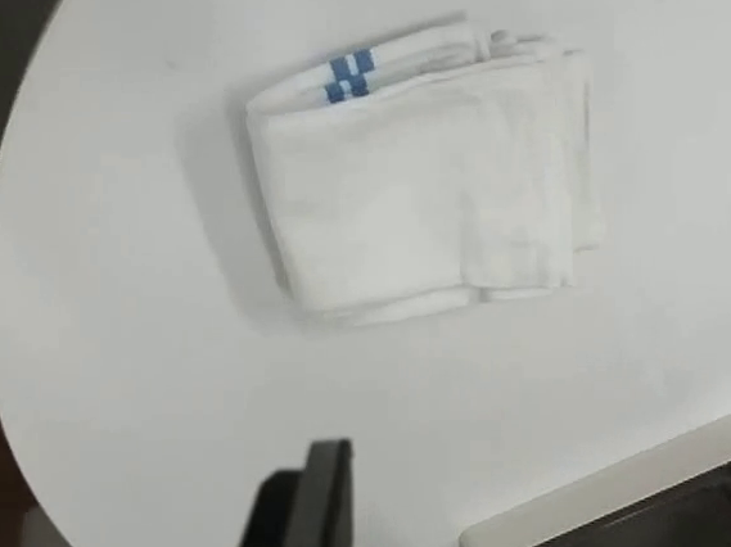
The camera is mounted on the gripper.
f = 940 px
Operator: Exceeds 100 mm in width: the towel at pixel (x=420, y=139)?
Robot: Yes
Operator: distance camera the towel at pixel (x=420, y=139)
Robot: 52.4 cm
